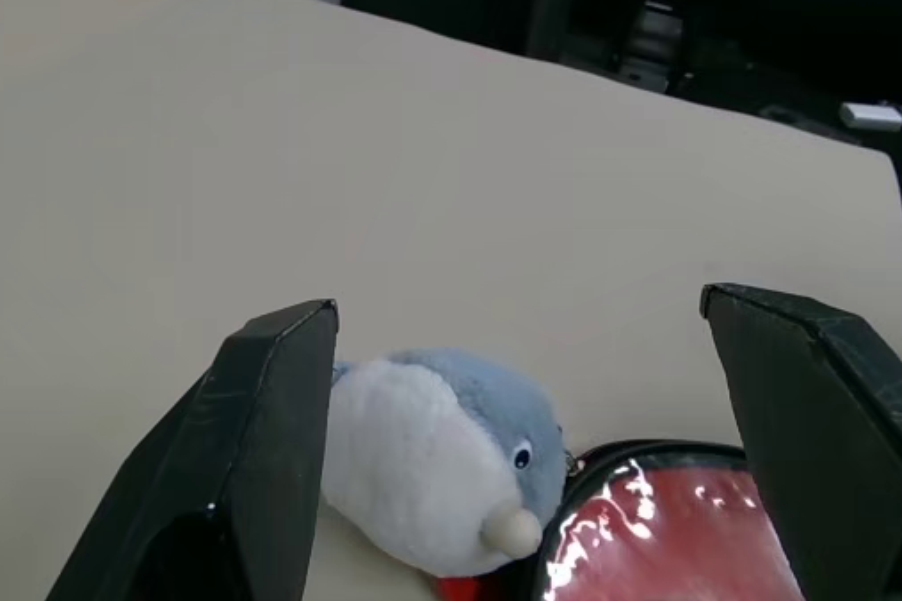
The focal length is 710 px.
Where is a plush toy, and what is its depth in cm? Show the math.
Location: (445, 454)
Endpoints: (434, 575), (455, 350)
Apparent size = √((455 − 434)² + (575 − 350)²) = 226 px
True size ≈ 6.6 cm
Depth = focal length × true size / apparent size = 710 × 6.6 / 226 = 20.7 cm
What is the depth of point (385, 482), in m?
0.203
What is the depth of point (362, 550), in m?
0.235
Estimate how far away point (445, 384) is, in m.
0.207
